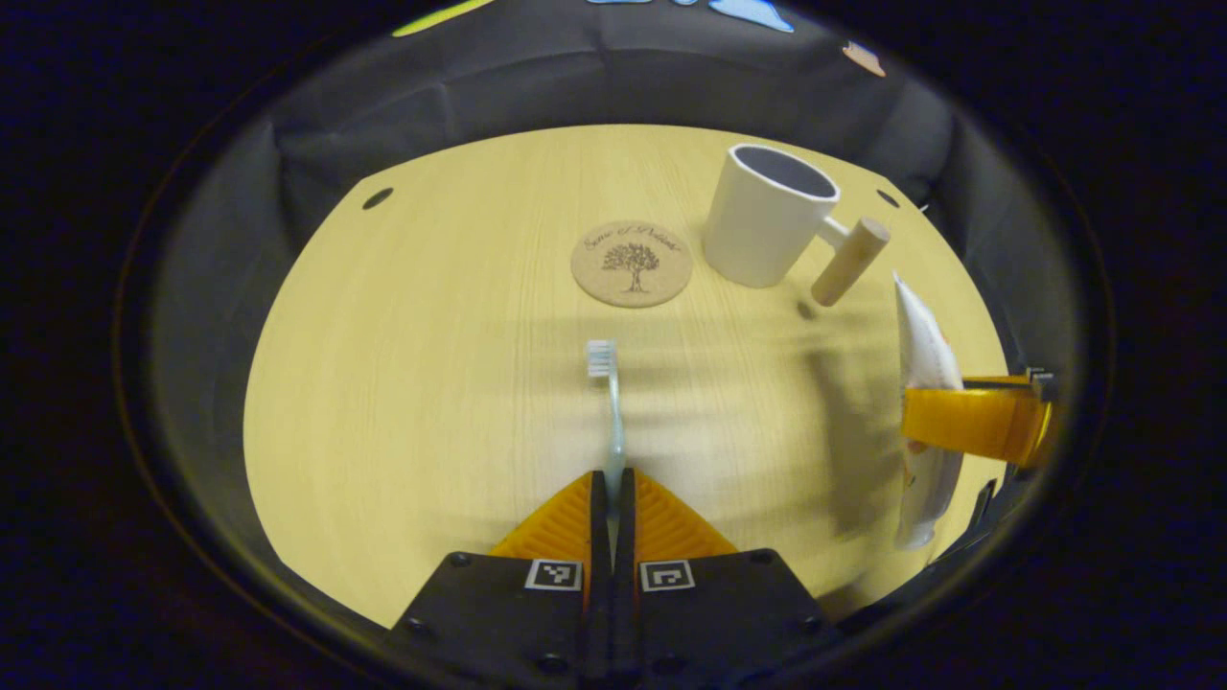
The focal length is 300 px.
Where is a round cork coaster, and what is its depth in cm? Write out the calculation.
Pixel: (633, 262)
Endpoints: (571, 264), (692, 264)
Size in pixels = 692 − 571 = 121 px
Physical size ≈ 8.8 cm
Distance = focal length × physical size / size in pixels = 300 × 8.8 / 121 = 21.8 cm
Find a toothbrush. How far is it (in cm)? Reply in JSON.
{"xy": [602, 351], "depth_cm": 14.1}
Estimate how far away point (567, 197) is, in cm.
25.3
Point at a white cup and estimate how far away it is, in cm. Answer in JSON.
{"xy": [777, 195], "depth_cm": 13.2}
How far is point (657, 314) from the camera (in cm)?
19.6
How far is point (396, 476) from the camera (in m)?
0.141
